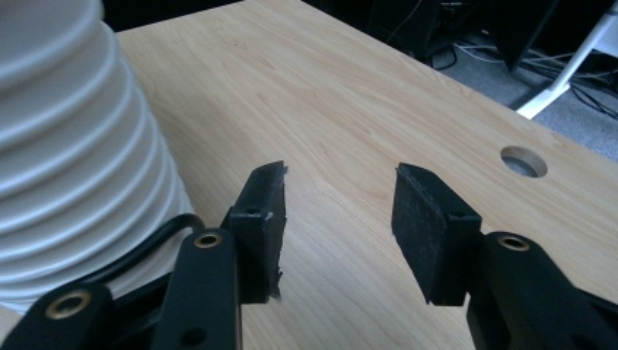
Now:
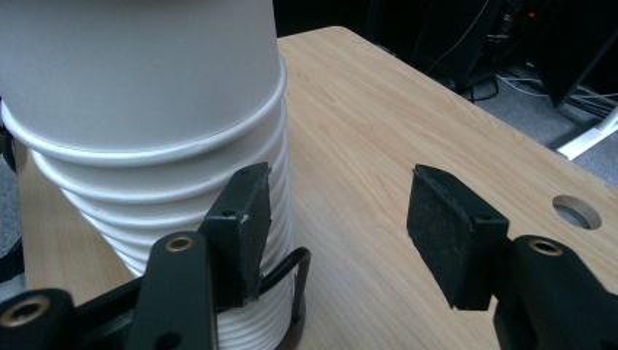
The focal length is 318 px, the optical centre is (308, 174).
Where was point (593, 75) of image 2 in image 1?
[542, 38]
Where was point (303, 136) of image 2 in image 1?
[240, 107]
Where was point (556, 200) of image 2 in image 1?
[504, 152]
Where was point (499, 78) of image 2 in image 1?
[456, 46]
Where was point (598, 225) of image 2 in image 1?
[544, 172]
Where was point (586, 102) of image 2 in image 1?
[538, 65]
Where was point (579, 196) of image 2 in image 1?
[526, 145]
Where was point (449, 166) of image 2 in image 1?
[395, 126]
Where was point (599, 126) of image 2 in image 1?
[551, 87]
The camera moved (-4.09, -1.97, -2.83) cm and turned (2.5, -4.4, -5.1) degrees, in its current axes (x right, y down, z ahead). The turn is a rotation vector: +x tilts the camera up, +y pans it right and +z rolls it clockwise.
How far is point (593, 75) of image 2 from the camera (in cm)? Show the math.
In image 1: (542, 38)
Lens distortion: small
Corrected for the turn = (542, 38) rotated by (-2.5, 4.4, 5.1) degrees = (589, 69)
Shift in y = 69 - 75 = -6 px, too small to triangulate
Depth by eye ≈ 167.3 cm
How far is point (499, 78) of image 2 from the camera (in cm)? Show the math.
In image 1: (456, 46)
Lens distortion: small
Corrected for the turn = (456, 46) rotated by (-2.5, 4.4, 5.1) degrees = (495, 72)
Shift in y = 72 - 78 = -6 px, too small to triangulate
Depth by eye ≈ 183.0 cm
